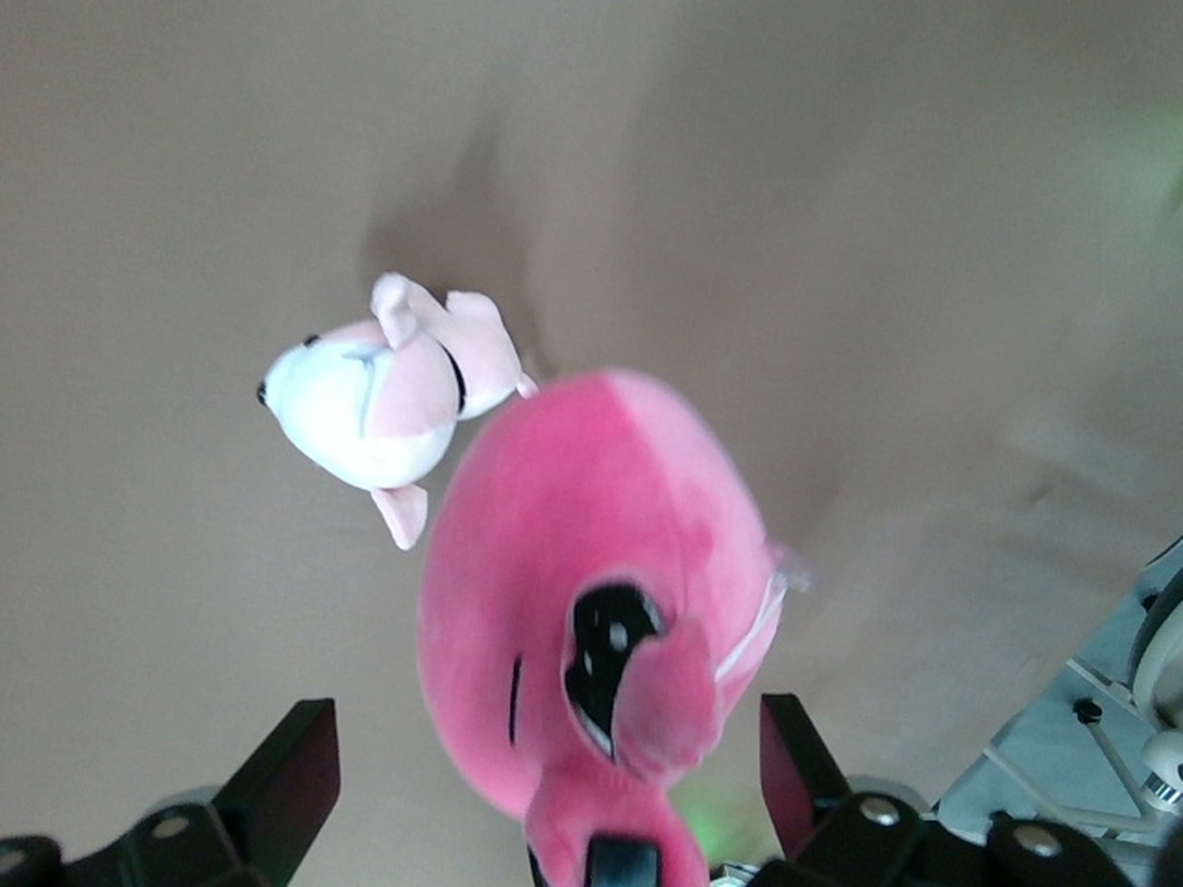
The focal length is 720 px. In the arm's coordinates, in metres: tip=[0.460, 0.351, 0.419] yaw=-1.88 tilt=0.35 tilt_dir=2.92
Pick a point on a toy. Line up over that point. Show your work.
Toy: pixel (557, 557)
Going straight down, the gripper lands at: (550, 602)
Offset right in the image ≈ 0.003 m
Offset up in the image ≈ 0.007 m
Image right, in the arm's axes = (cos(yaw), sin(yaw)) = (cos(-1.88), sin(-1.88)) = (-0.304, -0.953)
Image up, in the arm's axes = (-sin(yaw), cos(yaw)) = (0.953, -0.304)
Move = offset right × image right + offset up × image up = 0.003 × (-0.304, -0.953) + 0.007 × (0.953, -0.304) = (0.006, -0.005) m
New position = tip + move = (0.460, 0.351) + (0.006, -0.005) = (0.466, 0.346) m
Distance to move = √(0.006² + (-0.005)²) = 0.008 m
Lined up already (within 0.02 m)? 0.008 < 0.02, so yes
